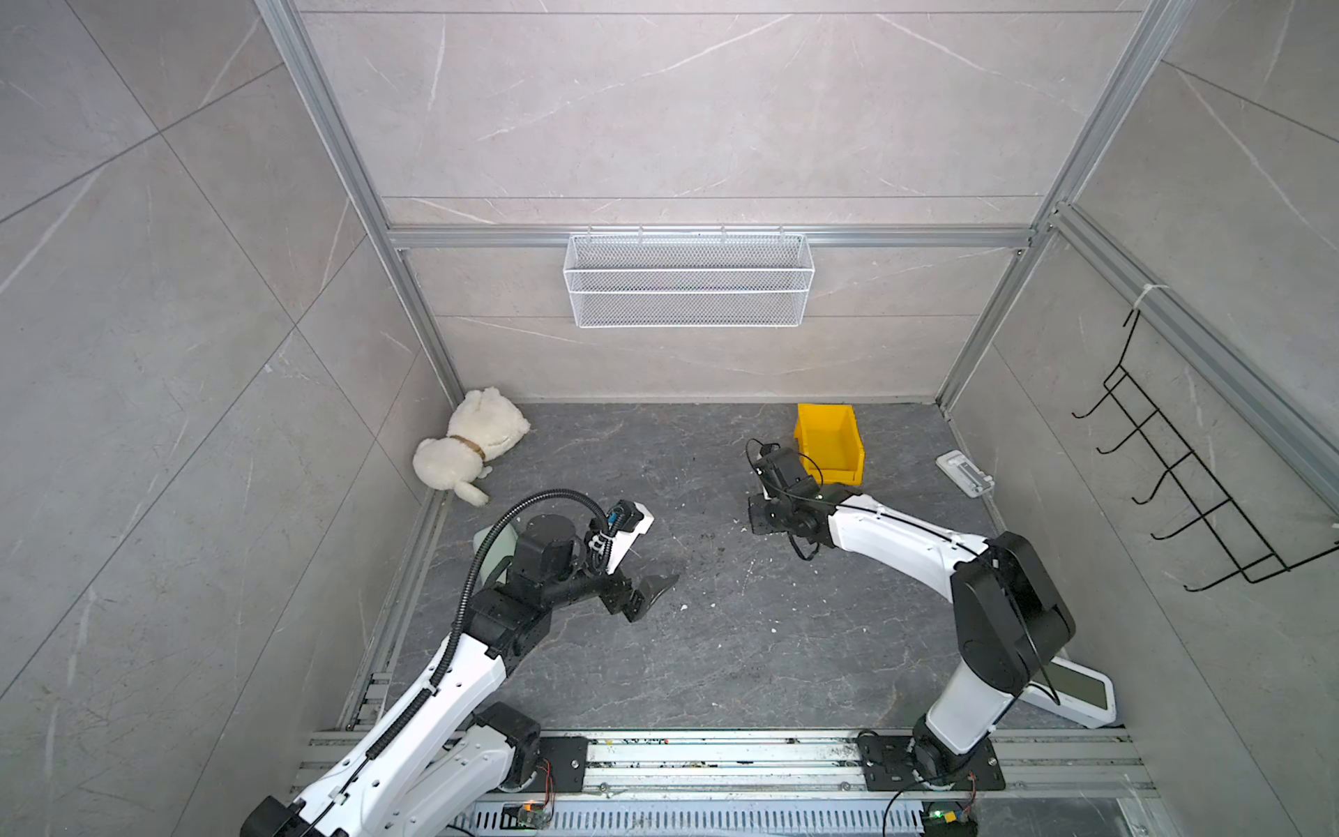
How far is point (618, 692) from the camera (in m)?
0.82
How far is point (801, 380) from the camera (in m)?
1.23
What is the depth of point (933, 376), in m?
1.23
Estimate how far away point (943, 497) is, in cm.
106.1
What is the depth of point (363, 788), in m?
0.42
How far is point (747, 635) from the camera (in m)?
0.88
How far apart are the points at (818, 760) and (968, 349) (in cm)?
90.1
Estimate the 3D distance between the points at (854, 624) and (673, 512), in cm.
39.6
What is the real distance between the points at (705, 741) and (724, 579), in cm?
26.7
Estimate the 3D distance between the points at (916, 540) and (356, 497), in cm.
86.1
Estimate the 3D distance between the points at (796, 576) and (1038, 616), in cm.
48.1
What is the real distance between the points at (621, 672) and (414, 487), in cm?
56.5
